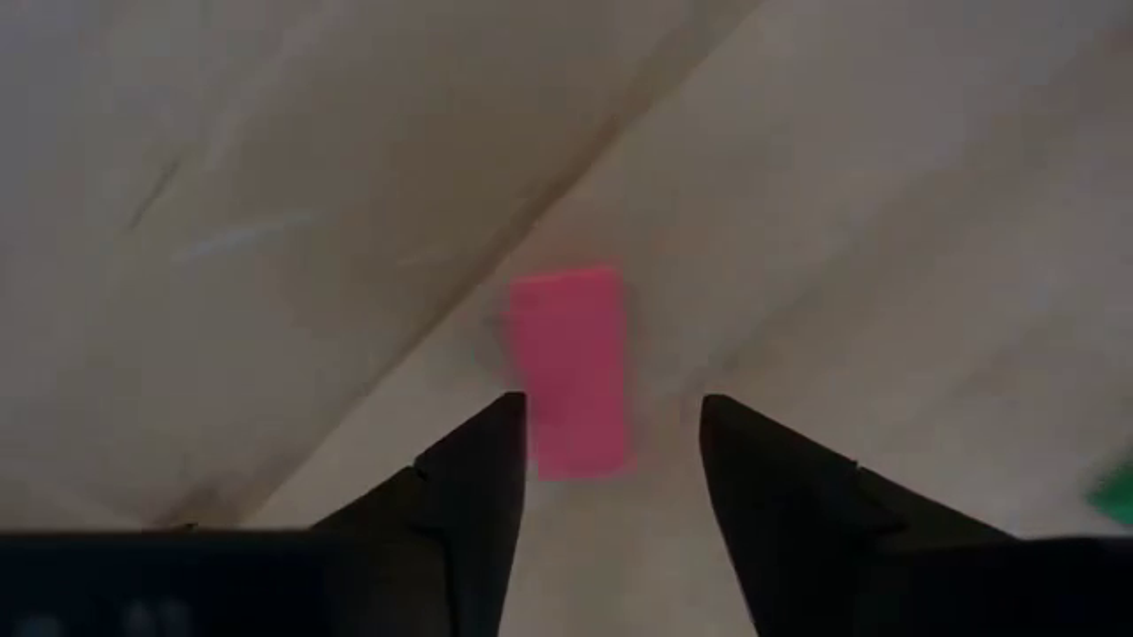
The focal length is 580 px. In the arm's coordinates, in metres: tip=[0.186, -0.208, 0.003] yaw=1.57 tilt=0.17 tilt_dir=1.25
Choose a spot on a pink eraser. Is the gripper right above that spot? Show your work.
Pink eraser: at (570, 370)
Where the gripper would land: (611, 396)
Offset right in the picture: about -0.008 m
Offset up in the picture: about 0.007 m
Picture right, in the arm's axes = (cos(yaw), sin(yaw)) = (cos(1.57), sin(1.57)) = (0.001, 1.000)
Picture up, in the arm's axes = (-sin(yaw), cos(yaw)) = (-1.000, 0.001)
Move = offset right * picture right + offset up * picture up = -0.008 * (0.001, 1.000) + 0.007 * (-1.000, 0.001) = (-0.007, -0.008) m
Target = tip + move = (0.186, -0.208) + (-0.007, -0.008) = (0.179, -0.216) m
Distance to move = sqrt((-0.007)^2 + (-0.008)^2) = 0.011 m
Lined up (within 0.02 m)? 0.011 < 0.02, so yes
